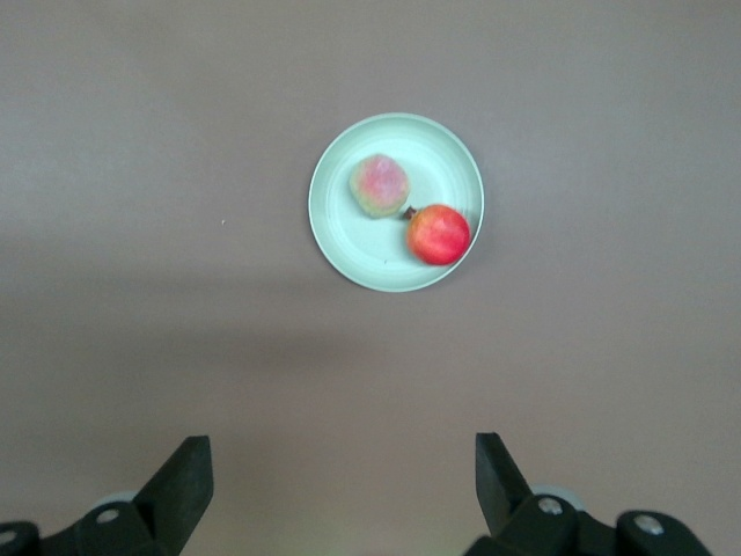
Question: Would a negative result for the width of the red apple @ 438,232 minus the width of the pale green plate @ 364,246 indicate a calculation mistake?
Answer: No

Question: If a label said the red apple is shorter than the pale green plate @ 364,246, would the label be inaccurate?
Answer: No

